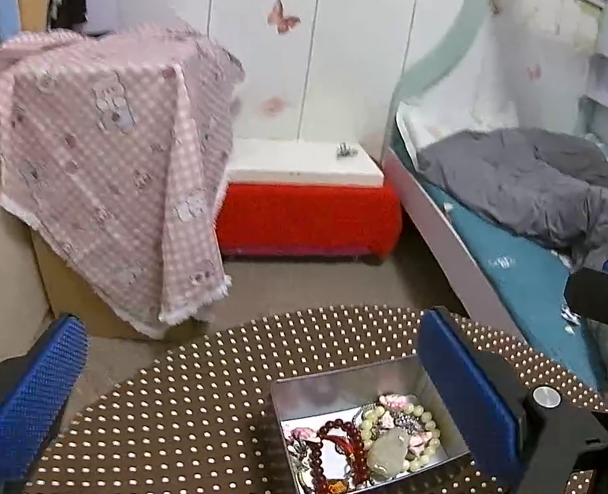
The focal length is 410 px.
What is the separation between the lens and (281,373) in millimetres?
351

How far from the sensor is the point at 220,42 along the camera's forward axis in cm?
134.4

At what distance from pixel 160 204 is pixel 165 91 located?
0.250 m

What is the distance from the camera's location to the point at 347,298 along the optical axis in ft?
4.823

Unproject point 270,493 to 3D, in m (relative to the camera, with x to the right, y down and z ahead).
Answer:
(-0.019, 0.179, 0.260)

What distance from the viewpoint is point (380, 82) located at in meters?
1.536

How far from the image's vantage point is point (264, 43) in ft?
4.519

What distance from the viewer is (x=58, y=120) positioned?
743 millimetres

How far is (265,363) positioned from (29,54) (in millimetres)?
896

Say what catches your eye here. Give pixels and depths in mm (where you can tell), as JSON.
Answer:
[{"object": "red bead bracelet", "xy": [339, 437]}, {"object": "pink checked cloth", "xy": [118, 160], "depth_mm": 807}, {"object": "round brown dotted table", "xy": [184, 453], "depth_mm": 272}, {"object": "silver metal tin", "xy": [341, 383], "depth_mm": 289}, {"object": "pale green bead string", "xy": [427, 419]}, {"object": "grey blanket", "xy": [537, 186], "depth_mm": 1170}]

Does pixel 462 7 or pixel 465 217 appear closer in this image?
pixel 465 217

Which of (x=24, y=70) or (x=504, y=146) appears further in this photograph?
(x=504, y=146)

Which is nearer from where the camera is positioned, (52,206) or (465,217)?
(52,206)

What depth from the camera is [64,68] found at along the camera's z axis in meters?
0.695

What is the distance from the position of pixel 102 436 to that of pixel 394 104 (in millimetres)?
1591

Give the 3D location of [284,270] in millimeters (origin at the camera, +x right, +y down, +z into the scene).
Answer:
(-71, 88, 1538)

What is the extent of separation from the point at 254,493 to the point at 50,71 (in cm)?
84.6

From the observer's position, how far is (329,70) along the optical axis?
1.479 m
